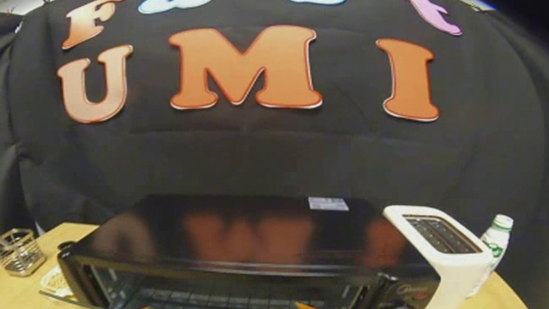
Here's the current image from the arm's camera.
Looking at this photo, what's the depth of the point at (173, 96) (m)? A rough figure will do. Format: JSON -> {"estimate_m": 0.57}
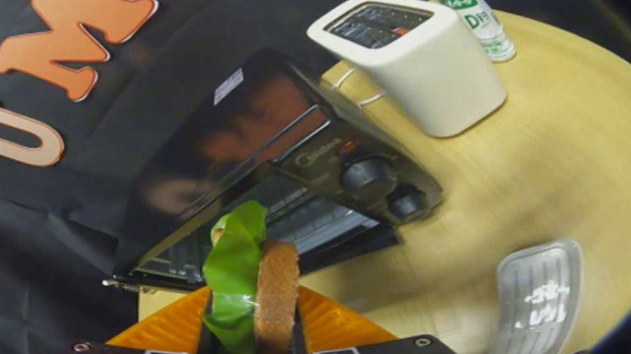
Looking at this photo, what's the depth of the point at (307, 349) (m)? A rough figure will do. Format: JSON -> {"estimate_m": 0.09}
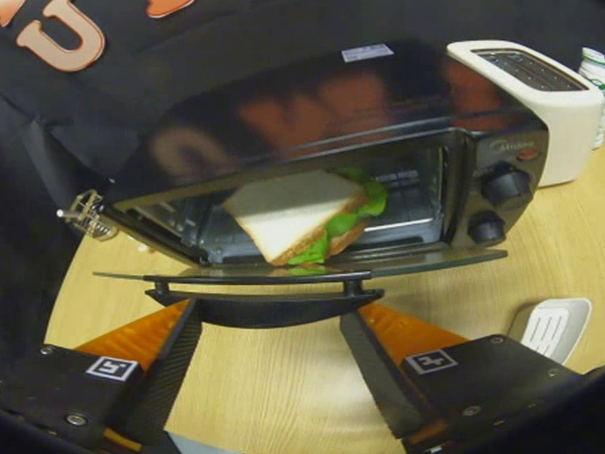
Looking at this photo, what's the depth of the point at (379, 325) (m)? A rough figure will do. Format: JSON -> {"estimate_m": 0.12}
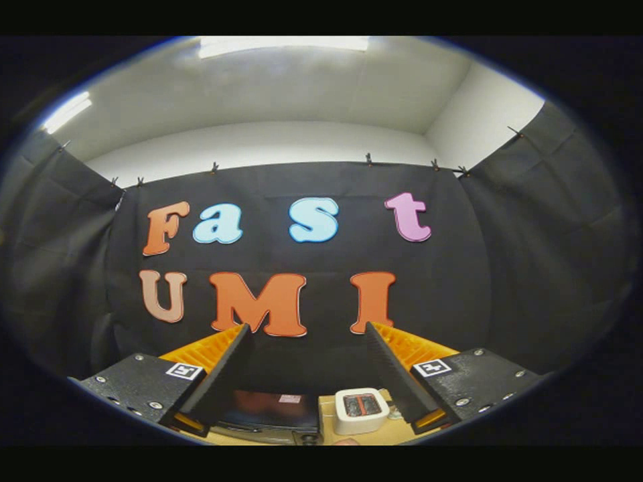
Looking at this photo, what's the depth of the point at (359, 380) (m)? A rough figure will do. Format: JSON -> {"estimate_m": 0.57}
